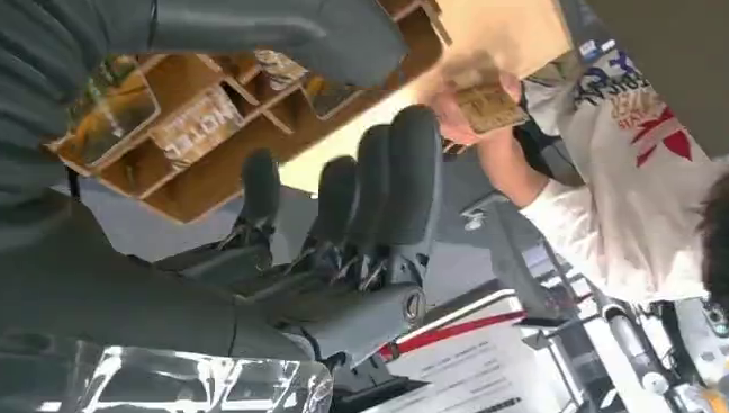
Pixel (394, 385) or pixel (723, 153): which one is nearer the camera? pixel (723, 153)
I need the actual distance from pixel (515, 9) to pixel (168, 128), not the on-screen one. [centimeters] 35.3 centimetres
Is the gap between the camera and pixel (165, 178) smaller than 60 centimetres? yes
how much deeper in the frame is pixel (515, 9) than pixel (410, 71)
[centimeters] 21.4 centimetres
Range to pixel (568, 38) in centimeters? 53.2 centimetres
